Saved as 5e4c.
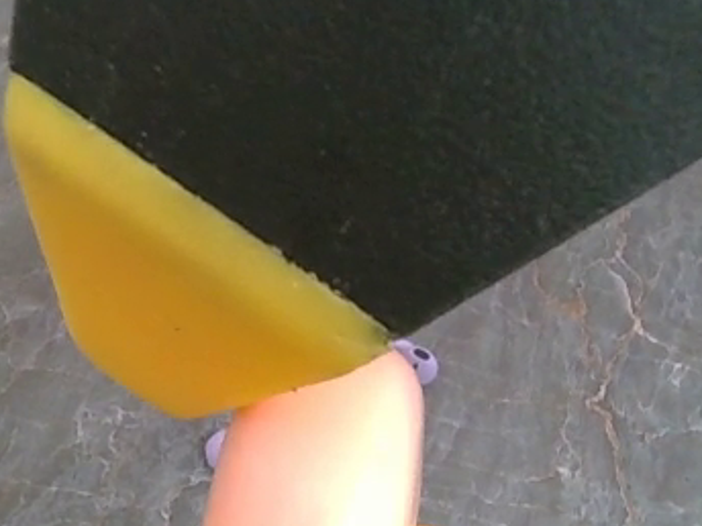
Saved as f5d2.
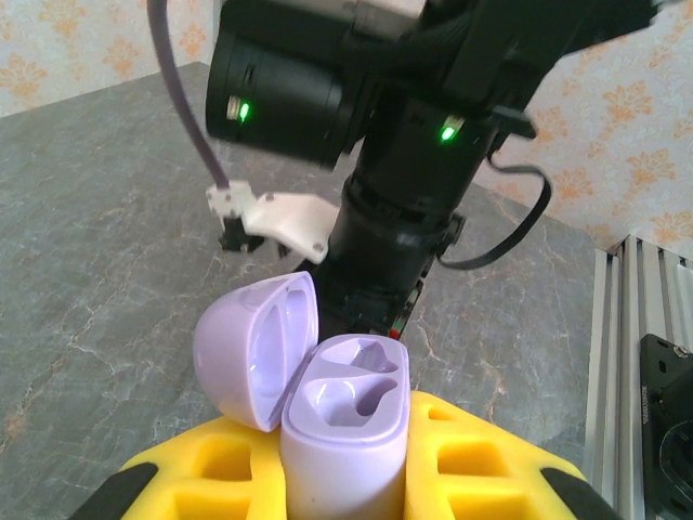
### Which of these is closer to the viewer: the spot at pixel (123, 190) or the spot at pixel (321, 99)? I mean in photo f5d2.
the spot at pixel (321, 99)

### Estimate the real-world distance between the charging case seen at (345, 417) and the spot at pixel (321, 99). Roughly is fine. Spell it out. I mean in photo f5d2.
thirteen centimetres

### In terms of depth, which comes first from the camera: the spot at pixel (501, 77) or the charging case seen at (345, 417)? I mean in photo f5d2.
the charging case seen at (345, 417)

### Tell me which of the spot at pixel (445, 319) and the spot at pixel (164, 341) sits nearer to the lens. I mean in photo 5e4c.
the spot at pixel (164, 341)

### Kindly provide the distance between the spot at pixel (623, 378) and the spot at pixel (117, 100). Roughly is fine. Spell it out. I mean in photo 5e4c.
thirty centimetres

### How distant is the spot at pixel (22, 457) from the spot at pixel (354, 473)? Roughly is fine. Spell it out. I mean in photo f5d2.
twenty-nine centimetres

